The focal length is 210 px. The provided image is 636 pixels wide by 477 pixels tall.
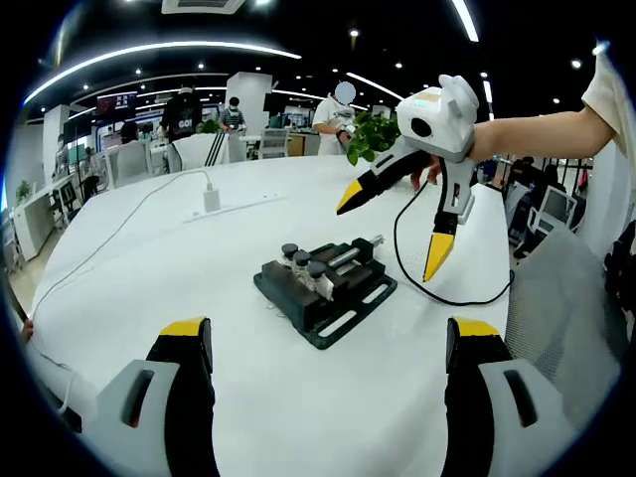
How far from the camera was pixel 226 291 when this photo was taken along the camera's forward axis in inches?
9.56

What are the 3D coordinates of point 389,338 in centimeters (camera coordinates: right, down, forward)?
(7.1, 11.8, 20.3)

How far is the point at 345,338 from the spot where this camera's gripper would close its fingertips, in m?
0.104

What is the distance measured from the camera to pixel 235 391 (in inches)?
5.22

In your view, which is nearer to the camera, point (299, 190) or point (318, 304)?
point (318, 304)

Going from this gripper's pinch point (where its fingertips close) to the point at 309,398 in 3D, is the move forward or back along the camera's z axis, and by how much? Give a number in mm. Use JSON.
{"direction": "forward", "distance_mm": 22}

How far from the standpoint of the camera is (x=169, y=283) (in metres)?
0.232

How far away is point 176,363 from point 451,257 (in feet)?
1.427

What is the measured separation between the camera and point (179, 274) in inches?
9.96

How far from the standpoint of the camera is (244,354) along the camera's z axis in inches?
6.71

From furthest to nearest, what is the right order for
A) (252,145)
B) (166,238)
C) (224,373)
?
1. (252,145)
2. (166,238)
3. (224,373)

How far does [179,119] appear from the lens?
1.689m

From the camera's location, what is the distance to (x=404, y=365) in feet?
0.560

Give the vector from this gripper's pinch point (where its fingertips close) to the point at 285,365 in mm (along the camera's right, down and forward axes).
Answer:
(-41, 68, 52)

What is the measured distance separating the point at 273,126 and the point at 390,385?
4408 mm

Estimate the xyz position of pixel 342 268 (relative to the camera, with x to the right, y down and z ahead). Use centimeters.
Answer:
(2.3, 4.9, 27.2)

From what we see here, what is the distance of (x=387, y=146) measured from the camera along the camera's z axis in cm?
70.7

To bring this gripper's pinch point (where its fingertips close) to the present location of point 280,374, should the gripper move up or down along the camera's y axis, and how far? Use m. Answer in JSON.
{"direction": "down", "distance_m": 0.073}

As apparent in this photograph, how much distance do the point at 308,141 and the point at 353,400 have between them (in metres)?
5.629

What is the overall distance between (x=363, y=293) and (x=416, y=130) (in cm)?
20.0

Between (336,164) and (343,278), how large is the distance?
3.357 feet

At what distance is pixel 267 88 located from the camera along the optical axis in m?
4.808

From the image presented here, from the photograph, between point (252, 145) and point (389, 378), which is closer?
point (389, 378)

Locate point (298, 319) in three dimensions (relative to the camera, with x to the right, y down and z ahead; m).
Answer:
(-0.027, 0.089, 0.197)

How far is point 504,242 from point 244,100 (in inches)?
242.52

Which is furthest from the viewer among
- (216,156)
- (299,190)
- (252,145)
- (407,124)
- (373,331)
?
(252,145)

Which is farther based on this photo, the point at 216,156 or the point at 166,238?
the point at 216,156
